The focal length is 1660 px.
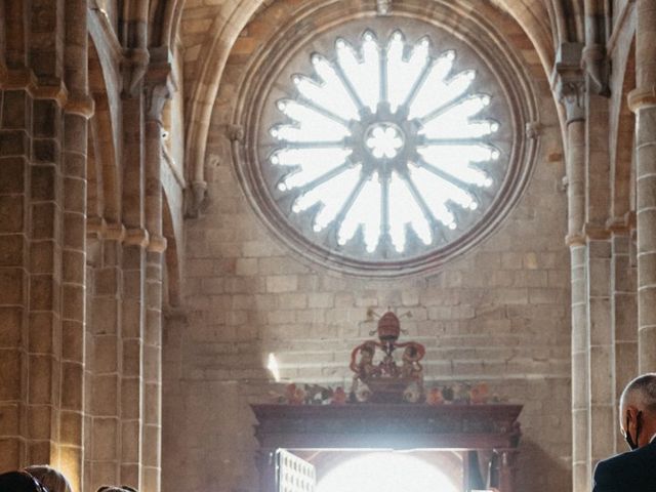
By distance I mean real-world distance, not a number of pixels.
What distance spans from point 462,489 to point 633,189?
5.29 meters

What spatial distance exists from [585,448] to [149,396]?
592 cm

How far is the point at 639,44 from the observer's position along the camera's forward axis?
17594 mm

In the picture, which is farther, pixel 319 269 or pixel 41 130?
pixel 319 269

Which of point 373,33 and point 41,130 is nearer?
point 41,130

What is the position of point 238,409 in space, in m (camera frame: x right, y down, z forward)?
(-1.38, 2.51, 25.41)

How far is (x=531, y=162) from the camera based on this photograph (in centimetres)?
2638

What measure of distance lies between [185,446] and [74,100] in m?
9.56

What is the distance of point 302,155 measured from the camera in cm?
2734

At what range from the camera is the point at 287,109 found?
27375 millimetres

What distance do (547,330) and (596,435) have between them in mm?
4018

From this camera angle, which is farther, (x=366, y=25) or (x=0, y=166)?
(x=366, y=25)

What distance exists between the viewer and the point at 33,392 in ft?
51.7

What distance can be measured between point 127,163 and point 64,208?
16.2 ft

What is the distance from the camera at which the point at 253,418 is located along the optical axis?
25.3 meters

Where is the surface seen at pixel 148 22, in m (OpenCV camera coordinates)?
(-2.45, -3.05, 22.56)

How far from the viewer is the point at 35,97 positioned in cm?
1650

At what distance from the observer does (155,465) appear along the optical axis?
2217 centimetres

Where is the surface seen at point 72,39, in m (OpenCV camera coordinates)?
(-2.65, -2.14, 17.16)

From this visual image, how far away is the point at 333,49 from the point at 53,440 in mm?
12986

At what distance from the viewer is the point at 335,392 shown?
74.6ft
